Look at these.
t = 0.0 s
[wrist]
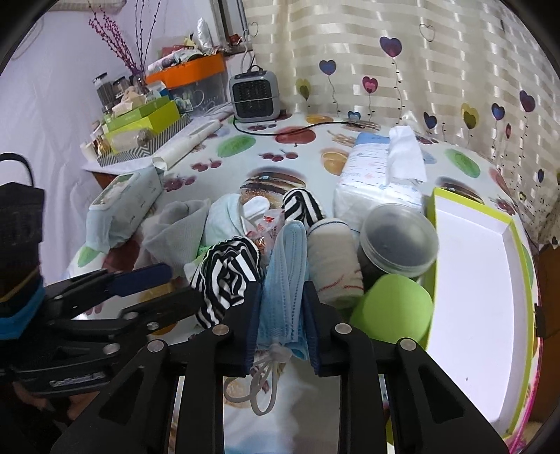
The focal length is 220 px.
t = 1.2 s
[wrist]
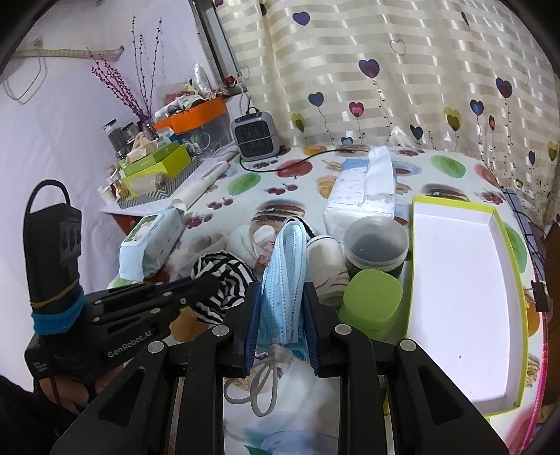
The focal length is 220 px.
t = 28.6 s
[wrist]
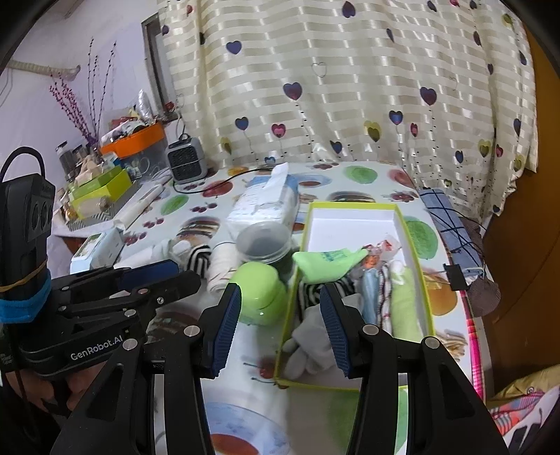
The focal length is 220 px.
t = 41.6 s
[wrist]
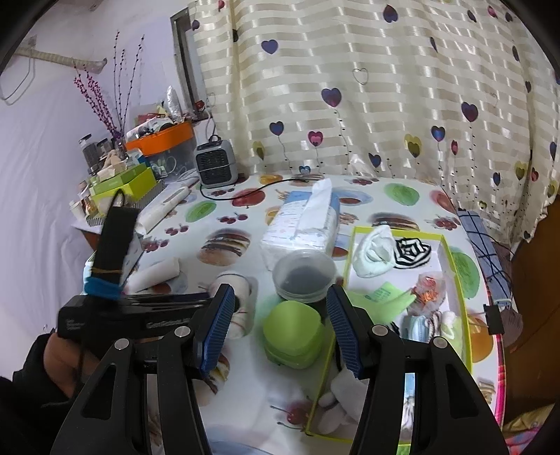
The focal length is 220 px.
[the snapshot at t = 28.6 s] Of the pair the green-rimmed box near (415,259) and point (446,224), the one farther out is point (446,224).
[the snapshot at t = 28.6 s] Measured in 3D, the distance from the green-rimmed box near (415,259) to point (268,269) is nineteen centimetres.
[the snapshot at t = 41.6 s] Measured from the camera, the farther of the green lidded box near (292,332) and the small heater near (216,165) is the small heater.
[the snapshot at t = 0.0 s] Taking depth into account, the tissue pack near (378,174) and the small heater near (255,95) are forty centimetres apart.
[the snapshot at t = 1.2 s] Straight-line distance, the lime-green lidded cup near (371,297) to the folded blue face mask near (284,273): nine centimetres.
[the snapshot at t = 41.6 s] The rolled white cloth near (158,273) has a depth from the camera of thirty-two centimetres.
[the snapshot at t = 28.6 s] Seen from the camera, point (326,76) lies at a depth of fifty centimetres.
